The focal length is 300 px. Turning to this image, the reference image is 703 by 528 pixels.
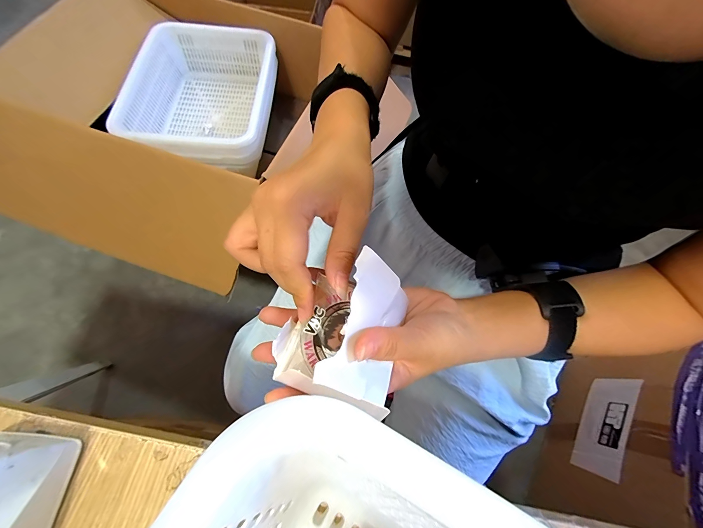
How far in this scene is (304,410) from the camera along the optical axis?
10.5 centimetres

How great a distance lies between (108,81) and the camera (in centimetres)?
79.6

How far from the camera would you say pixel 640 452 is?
551 mm

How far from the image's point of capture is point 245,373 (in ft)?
1.440

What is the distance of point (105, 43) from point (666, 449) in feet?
4.752

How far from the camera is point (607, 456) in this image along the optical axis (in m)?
0.608

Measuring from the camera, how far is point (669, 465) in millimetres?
501

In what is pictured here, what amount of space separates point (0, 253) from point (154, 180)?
1085 mm

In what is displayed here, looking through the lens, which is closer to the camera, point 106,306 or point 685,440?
point 685,440

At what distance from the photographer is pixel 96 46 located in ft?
2.340

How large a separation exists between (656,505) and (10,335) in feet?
5.234

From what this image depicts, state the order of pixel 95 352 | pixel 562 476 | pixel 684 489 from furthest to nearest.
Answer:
pixel 95 352
pixel 562 476
pixel 684 489

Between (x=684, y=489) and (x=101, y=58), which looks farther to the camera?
(x=101, y=58)

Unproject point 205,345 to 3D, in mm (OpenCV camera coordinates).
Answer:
(-460, 258, 948)

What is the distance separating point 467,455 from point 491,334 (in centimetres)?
22.2

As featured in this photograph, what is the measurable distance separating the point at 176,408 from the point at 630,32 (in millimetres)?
1116

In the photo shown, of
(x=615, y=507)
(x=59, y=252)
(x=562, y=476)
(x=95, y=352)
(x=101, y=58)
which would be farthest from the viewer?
(x=59, y=252)

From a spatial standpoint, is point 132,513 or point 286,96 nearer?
point 132,513

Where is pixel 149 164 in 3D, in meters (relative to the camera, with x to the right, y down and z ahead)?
(-0.334, -0.164, 0.498)

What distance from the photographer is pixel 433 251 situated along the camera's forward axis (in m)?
0.337

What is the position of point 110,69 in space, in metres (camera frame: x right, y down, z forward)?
(-0.633, -0.510, 0.791)

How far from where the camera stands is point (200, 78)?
75.9 centimetres

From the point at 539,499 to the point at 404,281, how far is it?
2.302ft
